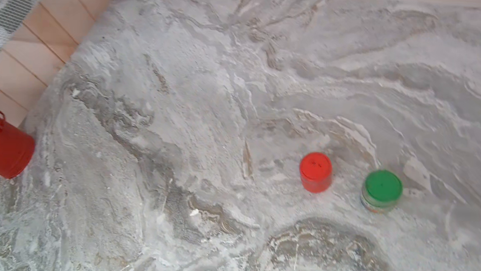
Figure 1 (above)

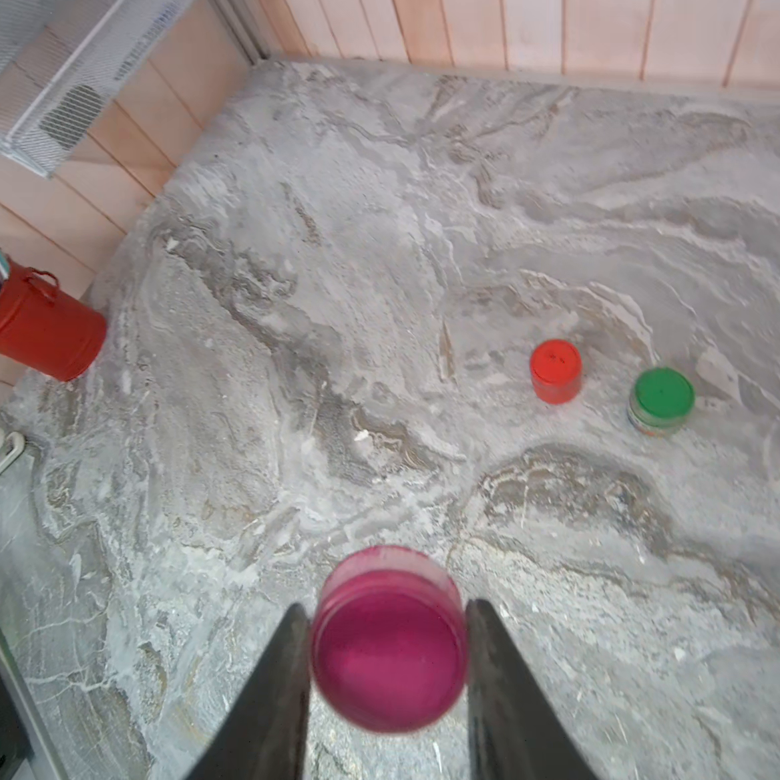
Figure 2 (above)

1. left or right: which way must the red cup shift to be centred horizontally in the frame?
Left
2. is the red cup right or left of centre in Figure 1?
Right
